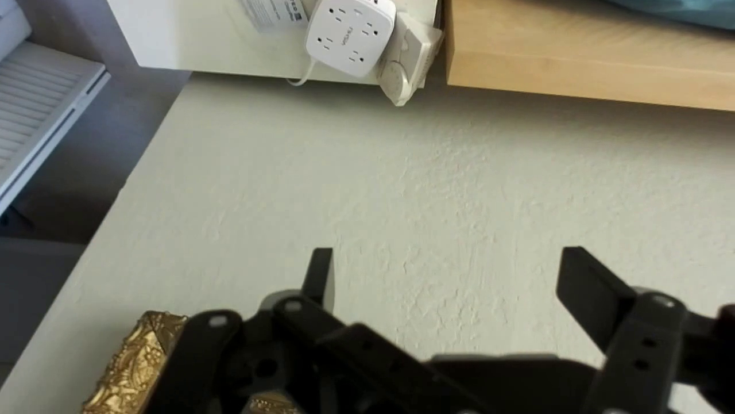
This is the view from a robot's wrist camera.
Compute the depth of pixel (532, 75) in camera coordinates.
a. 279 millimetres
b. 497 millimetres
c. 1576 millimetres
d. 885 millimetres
b.
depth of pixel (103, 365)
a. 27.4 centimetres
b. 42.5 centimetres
b.
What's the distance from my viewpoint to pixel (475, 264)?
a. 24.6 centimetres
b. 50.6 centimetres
b.
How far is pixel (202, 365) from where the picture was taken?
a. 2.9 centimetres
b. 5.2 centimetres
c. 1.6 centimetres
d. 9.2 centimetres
d.
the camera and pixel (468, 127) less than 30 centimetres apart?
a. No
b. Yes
a.
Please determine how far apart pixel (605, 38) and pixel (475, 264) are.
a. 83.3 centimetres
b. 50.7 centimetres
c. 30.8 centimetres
c.
